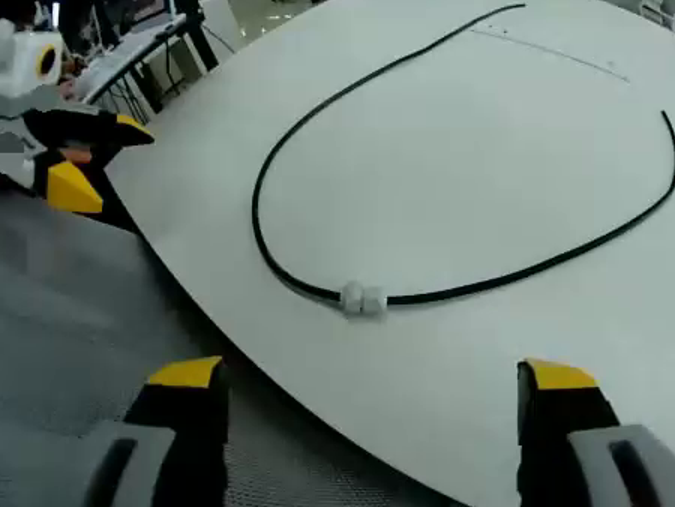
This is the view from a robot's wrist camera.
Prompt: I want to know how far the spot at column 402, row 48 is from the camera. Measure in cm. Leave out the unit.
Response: 40.9

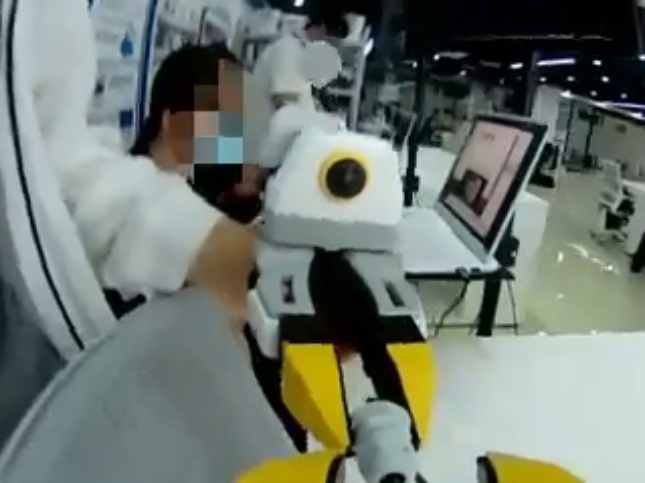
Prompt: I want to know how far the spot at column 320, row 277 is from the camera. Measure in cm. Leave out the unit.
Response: 23.1

